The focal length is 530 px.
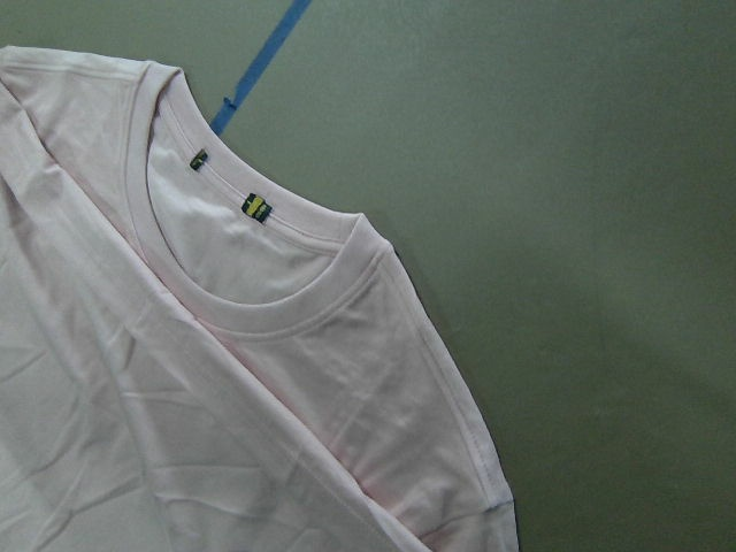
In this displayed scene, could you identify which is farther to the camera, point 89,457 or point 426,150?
point 89,457

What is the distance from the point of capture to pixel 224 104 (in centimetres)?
30.9

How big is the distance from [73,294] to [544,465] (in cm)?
29.6

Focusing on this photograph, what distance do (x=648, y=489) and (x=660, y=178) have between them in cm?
13.4

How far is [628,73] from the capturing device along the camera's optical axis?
0.781 ft

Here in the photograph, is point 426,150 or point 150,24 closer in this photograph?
point 426,150

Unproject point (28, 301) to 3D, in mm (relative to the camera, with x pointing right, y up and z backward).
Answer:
(-227, -18, -353)

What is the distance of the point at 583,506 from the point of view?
235 millimetres

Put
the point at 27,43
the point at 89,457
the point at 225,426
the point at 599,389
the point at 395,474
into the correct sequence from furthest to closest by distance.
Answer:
the point at 27,43, the point at 89,457, the point at 225,426, the point at 395,474, the point at 599,389

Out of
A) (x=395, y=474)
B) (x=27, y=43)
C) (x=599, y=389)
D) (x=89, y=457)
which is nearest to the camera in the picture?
(x=599, y=389)

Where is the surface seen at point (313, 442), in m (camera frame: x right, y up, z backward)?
(-0.029, -0.087, -0.277)

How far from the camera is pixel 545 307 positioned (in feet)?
0.80

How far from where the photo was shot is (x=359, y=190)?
0.28 m

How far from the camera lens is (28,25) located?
369 millimetres

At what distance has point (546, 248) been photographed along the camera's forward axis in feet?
0.80

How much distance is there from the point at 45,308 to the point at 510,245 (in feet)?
0.97

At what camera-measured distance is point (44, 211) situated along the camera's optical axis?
35.3cm

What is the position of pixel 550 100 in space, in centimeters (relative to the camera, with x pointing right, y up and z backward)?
(8.4, 8.1, -24.8)

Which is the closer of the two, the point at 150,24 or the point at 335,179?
the point at 335,179

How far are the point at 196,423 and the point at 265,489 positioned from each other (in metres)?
0.06

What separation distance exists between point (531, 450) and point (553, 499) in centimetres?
2.3

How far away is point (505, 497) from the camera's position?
0.805ft

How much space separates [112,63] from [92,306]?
0.511ft
